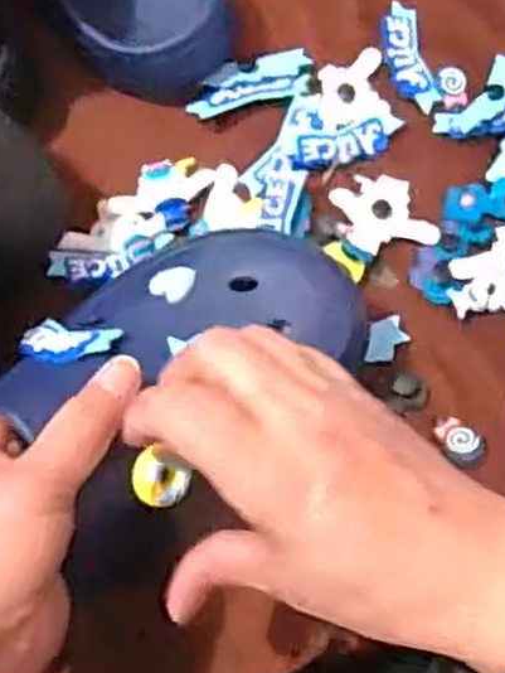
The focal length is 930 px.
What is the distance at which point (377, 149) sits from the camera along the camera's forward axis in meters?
0.486

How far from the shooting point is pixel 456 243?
459 millimetres

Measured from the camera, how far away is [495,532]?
30.1 cm

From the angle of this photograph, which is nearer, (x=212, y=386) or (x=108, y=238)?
(x=212, y=386)

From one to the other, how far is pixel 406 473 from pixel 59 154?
1.014 feet

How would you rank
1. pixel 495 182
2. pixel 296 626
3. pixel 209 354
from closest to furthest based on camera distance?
pixel 209 354
pixel 296 626
pixel 495 182

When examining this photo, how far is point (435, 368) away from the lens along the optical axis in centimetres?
44.5

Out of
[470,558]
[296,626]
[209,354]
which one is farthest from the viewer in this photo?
[296,626]

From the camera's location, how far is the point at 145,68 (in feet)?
1.594

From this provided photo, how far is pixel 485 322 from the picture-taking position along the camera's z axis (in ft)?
1.468

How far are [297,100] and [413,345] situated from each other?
148 millimetres

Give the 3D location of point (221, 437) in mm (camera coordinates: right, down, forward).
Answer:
(-10, 34, 310)

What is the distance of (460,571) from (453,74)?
29.6 centimetres

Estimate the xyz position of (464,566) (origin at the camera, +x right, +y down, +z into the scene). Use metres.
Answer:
(0.069, 0.075, 0.296)

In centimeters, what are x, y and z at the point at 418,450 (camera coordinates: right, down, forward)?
(5.8, 4.0, 31.9)

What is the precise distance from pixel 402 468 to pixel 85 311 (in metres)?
0.178

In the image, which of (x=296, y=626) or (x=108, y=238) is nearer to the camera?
(x=296, y=626)

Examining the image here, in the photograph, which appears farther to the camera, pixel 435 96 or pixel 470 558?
pixel 435 96

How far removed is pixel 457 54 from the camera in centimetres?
50.6

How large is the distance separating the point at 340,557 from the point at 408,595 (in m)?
0.026

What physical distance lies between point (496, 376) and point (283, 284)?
11.5 cm

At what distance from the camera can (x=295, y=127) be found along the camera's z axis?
19.37 inches

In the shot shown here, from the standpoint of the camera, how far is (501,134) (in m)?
0.475
